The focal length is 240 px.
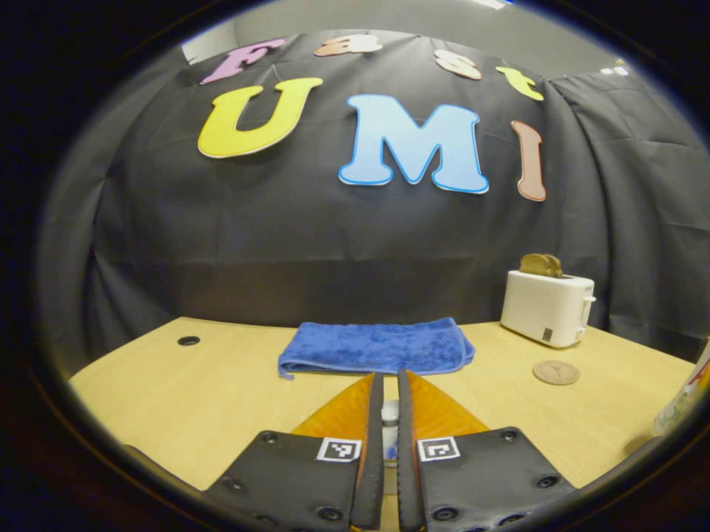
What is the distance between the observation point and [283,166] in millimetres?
544

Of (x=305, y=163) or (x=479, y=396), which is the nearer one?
(x=479, y=396)

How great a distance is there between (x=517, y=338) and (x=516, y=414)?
0.323 metres

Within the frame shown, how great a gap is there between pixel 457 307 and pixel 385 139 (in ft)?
1.814

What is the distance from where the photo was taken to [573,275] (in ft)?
1.843

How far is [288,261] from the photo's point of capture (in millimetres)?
572

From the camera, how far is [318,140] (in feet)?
1.771

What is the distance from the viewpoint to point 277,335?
0.557 meters

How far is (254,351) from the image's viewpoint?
0.459 m

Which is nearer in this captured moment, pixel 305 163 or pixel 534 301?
pixel 534 301

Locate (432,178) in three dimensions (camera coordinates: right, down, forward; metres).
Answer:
(0.194, -0.262, 0.552)

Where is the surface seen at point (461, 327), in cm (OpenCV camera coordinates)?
(29.0, 19.4, 58.2)

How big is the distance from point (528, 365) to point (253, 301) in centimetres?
68.0

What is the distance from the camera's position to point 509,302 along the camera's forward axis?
539 mm

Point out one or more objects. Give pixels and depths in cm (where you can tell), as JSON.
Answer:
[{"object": "folded blue towel", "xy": [377, 347], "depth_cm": 42.2}, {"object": "light wooden table", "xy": [207, 399], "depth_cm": 26.5}, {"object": "teapot lid", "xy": [390, 412]}]

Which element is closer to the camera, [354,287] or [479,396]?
[479,396]

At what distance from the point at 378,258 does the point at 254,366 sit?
15.45 inches

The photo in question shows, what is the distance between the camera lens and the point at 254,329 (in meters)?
0.581
